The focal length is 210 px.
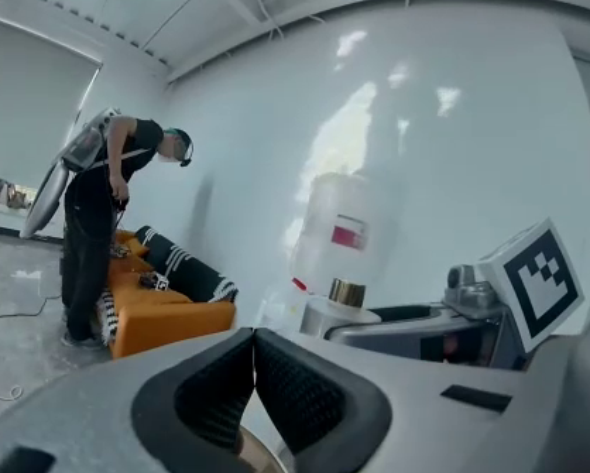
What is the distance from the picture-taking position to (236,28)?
5.096ft

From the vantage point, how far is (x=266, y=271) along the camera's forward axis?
1.22 m

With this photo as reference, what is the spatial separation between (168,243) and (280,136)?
1.34 meters

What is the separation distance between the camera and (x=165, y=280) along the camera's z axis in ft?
3.53

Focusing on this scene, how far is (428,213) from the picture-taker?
0.87 m

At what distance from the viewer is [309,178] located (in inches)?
45.88

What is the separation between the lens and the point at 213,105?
70.28 inches

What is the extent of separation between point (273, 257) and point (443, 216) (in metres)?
0.86

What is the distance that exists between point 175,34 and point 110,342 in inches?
121.24

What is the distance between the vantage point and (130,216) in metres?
2.43

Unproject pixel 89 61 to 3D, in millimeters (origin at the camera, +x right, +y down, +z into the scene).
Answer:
(-2575, -2342, 1436)

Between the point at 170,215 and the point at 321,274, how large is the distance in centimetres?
172.2

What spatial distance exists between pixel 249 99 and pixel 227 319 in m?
1.68

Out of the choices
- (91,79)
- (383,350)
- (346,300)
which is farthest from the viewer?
(91,79)

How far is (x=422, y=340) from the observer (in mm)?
118

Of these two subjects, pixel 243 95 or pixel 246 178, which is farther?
pixel 243 95

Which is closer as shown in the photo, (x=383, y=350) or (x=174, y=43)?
(x=383, y=350)

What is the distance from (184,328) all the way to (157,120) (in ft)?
9.96

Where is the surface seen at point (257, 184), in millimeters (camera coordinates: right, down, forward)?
(-239, -343, 1348)

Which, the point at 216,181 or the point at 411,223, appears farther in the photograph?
the point at 216,181

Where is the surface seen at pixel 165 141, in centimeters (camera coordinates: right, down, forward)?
(-79.8, -60.4, 110.4)

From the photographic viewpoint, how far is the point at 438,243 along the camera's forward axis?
835 millimetres

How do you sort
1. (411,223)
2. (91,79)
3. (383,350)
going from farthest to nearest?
(91,79), (411,223), (383,350)
